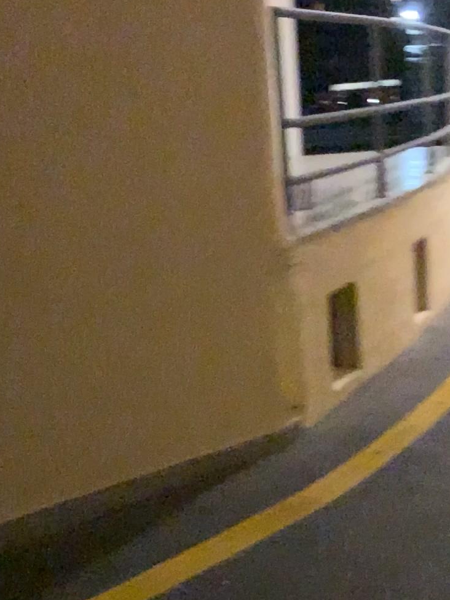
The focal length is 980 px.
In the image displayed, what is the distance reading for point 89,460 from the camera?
3.73 meters

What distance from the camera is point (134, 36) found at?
12.1 feet

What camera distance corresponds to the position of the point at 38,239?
3.49 meters

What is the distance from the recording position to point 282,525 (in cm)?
337

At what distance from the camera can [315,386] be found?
4.73 m

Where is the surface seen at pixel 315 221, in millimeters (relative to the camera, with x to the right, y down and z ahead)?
(456, -396, 4991)

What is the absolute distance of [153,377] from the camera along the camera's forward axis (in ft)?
12.8

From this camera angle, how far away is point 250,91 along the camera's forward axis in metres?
4.08

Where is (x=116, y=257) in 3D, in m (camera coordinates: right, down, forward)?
(-0.41, -0.16, 3.73)

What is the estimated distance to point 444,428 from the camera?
417 cm

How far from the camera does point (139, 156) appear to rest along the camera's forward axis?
3750 mm

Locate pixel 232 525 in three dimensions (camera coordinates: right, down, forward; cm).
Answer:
(2, 79, 341)

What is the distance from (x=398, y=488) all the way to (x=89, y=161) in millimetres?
1650
